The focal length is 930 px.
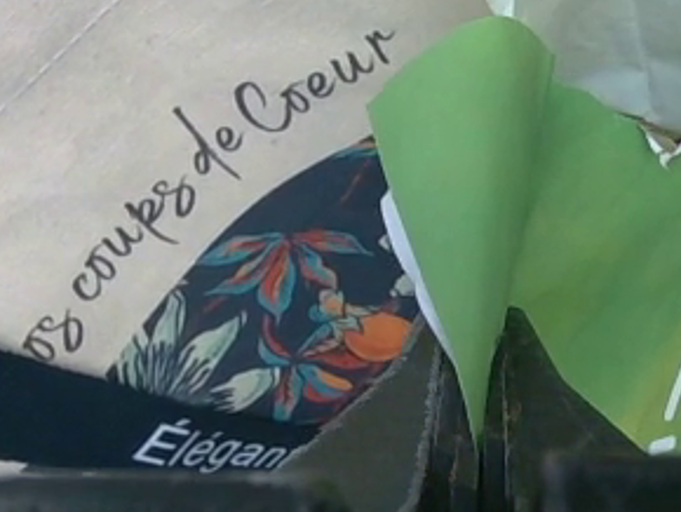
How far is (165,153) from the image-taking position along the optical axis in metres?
0.28

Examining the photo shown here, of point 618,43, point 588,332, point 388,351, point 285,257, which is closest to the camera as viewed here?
point 588,332

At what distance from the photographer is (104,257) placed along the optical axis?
11.82 inches

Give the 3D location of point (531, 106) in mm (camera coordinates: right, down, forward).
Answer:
(26, -20, 122)

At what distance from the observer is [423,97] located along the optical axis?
0.391ft

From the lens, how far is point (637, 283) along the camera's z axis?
164 millimetres

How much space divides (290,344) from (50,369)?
0.276 ft

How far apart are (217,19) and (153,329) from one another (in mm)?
120

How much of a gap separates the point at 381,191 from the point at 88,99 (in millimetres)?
94

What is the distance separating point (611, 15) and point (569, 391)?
112 mm

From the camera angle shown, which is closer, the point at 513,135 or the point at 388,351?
the point at 513,135

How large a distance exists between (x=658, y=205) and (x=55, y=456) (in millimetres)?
239

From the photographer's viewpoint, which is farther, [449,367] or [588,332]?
[588,332]

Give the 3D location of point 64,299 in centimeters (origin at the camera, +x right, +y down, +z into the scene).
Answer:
(-8.4, 1.3, 30.3)

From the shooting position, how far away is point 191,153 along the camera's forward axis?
0.938ft

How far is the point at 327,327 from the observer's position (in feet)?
1.18

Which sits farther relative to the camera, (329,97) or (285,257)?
(285,257)

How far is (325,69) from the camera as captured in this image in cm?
25.9

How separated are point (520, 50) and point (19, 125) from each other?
18.0 centimetres

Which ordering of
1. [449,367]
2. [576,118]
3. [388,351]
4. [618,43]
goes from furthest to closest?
[388,351]
[618,43]
[576,118]
[449,367]

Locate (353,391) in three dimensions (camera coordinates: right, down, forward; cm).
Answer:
(0.6, 5.6, 39.0)

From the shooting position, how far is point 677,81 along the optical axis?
18.1cm

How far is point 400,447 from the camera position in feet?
0.29
